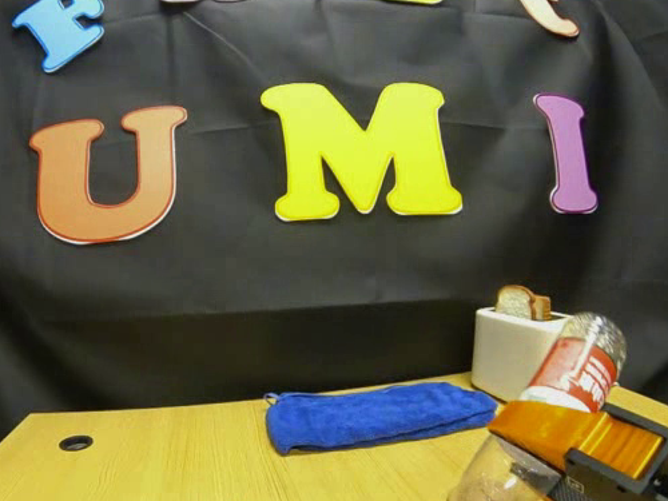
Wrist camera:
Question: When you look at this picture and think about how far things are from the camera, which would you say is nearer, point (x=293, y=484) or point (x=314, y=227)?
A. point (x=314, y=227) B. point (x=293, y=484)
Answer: B

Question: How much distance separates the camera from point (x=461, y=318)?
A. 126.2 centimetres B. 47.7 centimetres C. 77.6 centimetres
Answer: C

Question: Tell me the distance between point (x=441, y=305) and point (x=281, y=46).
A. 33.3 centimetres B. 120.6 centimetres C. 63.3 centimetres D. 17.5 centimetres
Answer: C

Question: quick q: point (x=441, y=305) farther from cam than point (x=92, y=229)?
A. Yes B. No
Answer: A

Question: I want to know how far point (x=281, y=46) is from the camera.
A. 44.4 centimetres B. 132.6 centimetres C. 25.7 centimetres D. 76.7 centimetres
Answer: D

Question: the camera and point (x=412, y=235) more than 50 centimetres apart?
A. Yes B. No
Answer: A

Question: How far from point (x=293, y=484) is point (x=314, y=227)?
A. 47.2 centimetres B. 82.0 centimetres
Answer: A

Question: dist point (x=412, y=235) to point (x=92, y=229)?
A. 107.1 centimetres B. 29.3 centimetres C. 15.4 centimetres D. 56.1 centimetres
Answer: D

